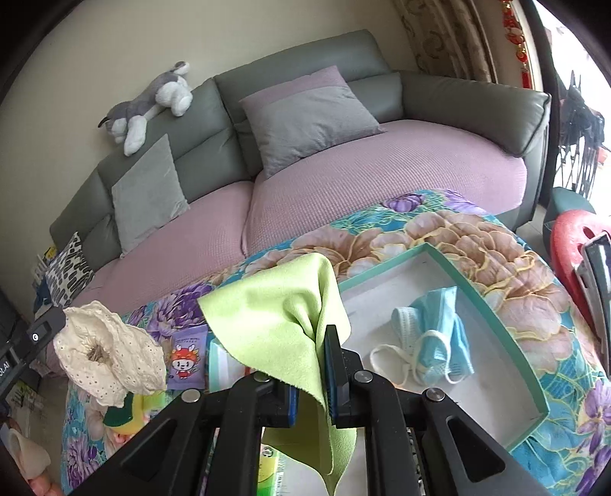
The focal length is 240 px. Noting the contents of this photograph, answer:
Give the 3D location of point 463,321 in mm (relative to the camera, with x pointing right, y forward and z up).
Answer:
(152, 192, -52)

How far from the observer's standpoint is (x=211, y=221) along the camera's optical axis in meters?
0.62

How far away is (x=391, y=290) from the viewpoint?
0.840 ft

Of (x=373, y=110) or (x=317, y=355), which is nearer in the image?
(x=317, y=355)

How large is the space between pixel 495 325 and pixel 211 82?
1.22 meters

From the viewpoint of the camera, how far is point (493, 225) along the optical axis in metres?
0.26

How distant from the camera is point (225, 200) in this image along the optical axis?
2.383ft

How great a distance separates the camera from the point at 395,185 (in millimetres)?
427

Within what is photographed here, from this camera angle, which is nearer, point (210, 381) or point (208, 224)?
point (210, 381)

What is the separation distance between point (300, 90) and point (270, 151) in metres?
0.27

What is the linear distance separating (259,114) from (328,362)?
32.66 inches

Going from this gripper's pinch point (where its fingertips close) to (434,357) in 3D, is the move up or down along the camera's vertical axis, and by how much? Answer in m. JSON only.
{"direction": "down", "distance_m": 0.033}

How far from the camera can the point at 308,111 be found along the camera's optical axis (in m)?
0.62

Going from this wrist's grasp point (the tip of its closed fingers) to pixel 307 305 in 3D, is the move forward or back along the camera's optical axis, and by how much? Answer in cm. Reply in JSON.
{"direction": "back", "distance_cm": 1.9}

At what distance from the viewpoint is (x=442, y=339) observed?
6.34 inches

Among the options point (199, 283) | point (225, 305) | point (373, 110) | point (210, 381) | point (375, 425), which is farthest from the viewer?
point (373, 110)

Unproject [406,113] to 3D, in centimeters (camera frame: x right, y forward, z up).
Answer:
(40.6, 76.2, 65.6)

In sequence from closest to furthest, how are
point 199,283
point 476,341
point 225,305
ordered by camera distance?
point 225,305
point 476,341
point 199,283

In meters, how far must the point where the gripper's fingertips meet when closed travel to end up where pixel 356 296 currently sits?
0.15

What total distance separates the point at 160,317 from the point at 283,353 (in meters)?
0.41

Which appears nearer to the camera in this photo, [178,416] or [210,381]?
[178,416]

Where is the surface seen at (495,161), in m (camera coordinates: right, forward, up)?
(0.473, 0.409, 0.276)

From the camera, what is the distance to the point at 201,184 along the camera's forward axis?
0.83m

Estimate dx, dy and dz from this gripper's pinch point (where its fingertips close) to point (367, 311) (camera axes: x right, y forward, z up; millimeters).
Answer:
(62, 121, -10)

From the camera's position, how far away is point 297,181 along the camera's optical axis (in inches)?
22.35

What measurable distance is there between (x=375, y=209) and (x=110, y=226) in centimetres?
127.7

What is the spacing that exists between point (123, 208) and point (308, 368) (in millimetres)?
1059
